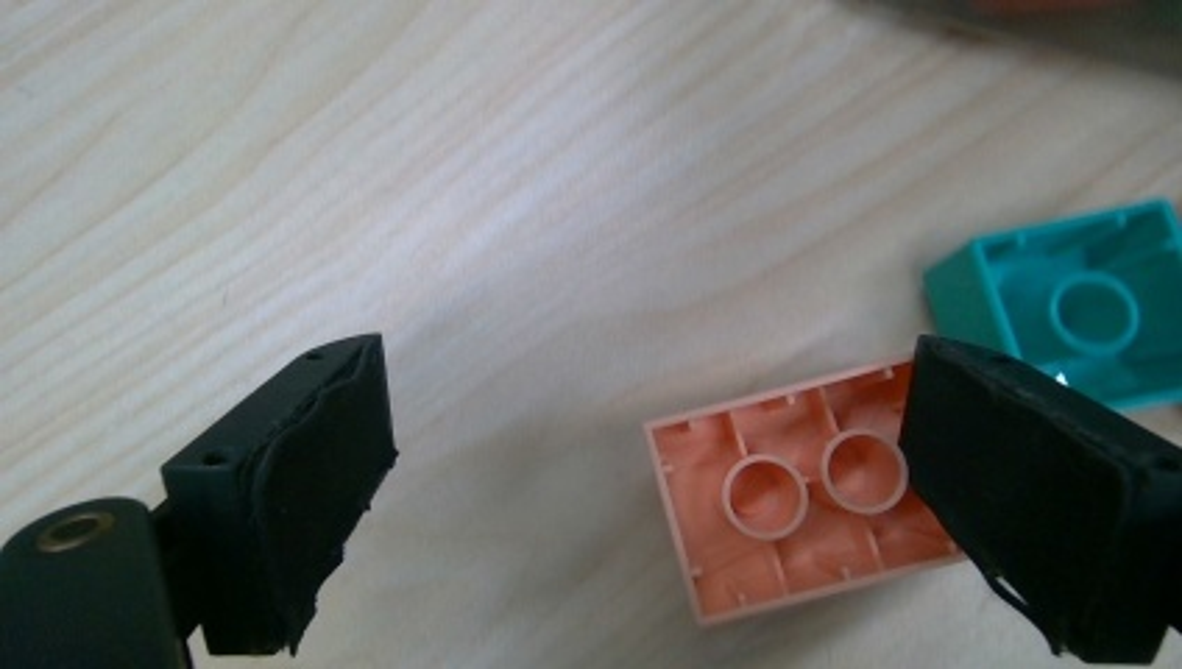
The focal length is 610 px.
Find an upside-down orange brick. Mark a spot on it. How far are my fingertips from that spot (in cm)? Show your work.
Where the fingertips would meet: pixel (641, 374), depth: about 11.4 cm
Upside-down orange brick: pixel (795, 508), depth: about 10.2 cm
Forward = object depth - fingertip depth = 10.2 - 11.4 = -1.2 cm
Right of the fingertips: about 2.5 cm
Down from the fingertips: about 2.2 cm
Distance = sqrt(forward^2 + right^2 + down^2) = sqrt((-1.2)^2 + 2.5^2 + 2.2^2) = 3.5 cm
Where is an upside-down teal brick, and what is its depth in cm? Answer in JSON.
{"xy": [1083, 299], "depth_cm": 9.9}
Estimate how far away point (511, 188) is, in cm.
13.3
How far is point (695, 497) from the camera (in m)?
0.108
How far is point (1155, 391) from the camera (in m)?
0.093
